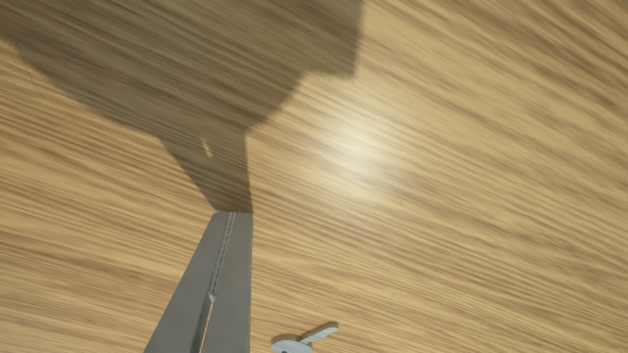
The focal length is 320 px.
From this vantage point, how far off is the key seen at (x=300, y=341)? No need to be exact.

roughly 22 cm

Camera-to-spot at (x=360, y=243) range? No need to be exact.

roughly 15 cm

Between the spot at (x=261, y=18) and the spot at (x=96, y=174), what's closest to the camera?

the spot at (x=261, y=18)

